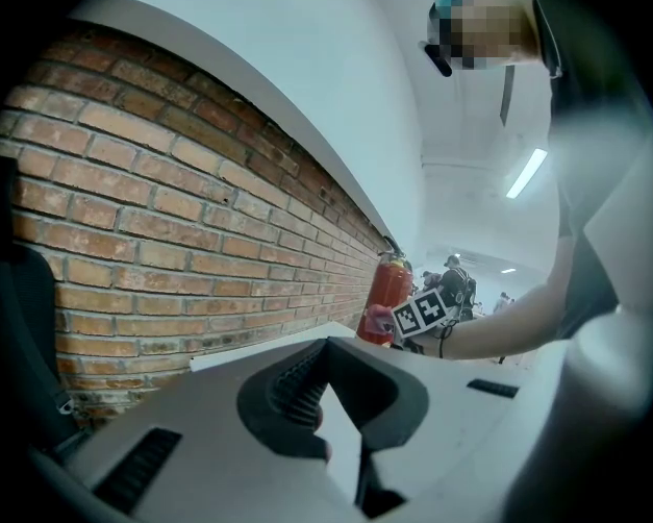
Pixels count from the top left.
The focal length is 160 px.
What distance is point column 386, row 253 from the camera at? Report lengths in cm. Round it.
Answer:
Somewhere near 54 centimetres.
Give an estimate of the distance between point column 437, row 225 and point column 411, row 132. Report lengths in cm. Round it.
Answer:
My estimate is 312 centimetres.
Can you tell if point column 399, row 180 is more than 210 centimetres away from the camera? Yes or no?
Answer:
no
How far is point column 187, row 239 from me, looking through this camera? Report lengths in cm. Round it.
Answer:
About 29 centimetres.
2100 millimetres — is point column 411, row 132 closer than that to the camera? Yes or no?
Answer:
yes
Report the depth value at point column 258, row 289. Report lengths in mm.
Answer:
Estimated at 488 millimetres.
